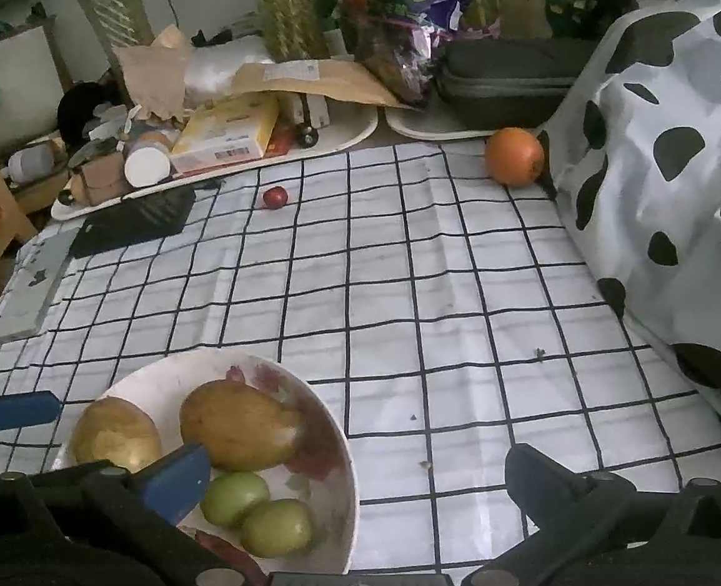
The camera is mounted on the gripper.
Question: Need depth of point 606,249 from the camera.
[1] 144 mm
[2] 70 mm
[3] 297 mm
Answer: 3

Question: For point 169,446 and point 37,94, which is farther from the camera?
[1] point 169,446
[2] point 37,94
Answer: 2

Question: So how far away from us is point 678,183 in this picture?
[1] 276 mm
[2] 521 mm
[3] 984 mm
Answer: 1

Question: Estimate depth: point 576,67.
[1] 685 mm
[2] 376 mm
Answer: 2

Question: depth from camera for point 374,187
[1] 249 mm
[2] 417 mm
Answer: 2

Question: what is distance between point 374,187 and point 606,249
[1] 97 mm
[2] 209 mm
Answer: 2

